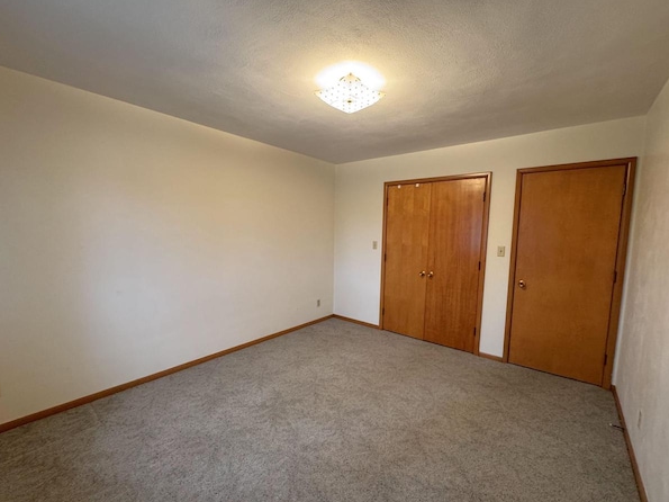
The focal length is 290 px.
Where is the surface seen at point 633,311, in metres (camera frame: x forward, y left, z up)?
(2.16, -2.29, -0.46)

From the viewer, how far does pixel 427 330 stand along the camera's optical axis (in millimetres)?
3714

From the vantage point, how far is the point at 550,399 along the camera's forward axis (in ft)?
8.00

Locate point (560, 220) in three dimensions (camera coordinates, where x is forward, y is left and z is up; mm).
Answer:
(2763, -2183, 294)

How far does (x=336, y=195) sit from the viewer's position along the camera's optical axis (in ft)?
14.9

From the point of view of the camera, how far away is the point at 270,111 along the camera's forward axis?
252 centimetres

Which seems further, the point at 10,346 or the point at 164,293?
the point at 164,293

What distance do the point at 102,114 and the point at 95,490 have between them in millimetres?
2542

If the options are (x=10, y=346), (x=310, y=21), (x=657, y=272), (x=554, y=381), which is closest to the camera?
(x=310, y=21)

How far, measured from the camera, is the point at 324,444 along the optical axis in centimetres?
193

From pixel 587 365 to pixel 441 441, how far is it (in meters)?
1.84

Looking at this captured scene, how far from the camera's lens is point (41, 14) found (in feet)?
4.76

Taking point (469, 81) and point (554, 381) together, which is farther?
point (554, 381)

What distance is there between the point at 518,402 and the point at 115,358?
11.2ft

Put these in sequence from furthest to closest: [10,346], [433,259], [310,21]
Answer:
[433,259] > [10,346] > [310,21]

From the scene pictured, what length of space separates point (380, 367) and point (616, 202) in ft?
8.66

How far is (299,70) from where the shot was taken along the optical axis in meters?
1.85

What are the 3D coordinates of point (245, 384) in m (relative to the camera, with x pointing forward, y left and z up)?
(2.68, 0.81, -1.23)

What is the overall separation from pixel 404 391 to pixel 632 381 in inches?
63.9

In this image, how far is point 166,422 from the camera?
2.14m

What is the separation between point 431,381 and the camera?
274cm

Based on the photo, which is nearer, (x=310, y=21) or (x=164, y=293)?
(x=310, y=21)

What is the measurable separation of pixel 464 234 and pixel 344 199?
185 centimetres
